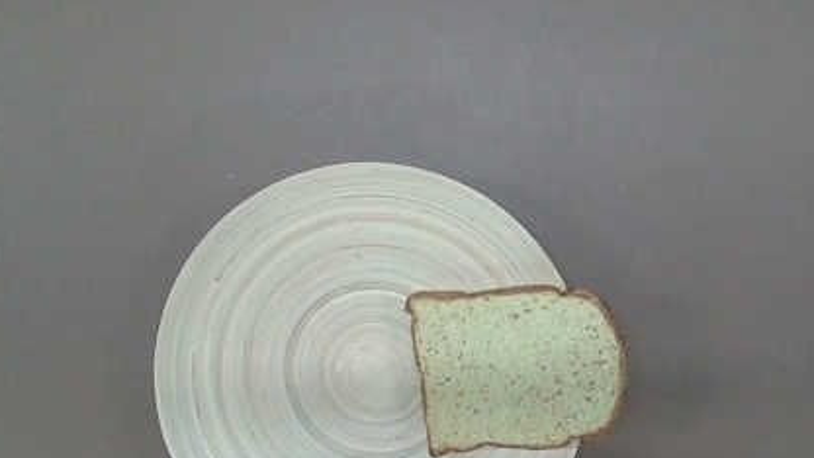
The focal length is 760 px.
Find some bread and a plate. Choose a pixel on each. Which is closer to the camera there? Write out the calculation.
Bread: at (521, 365), depth ≈ 49.8 cm
Plate: at (286, 374), depth ≈ 55.1 cm
Comparison: 49.8 < 55.1
Answer: bread
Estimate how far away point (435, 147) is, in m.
0.55
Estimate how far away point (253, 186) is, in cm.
54.9
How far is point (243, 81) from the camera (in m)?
0.54
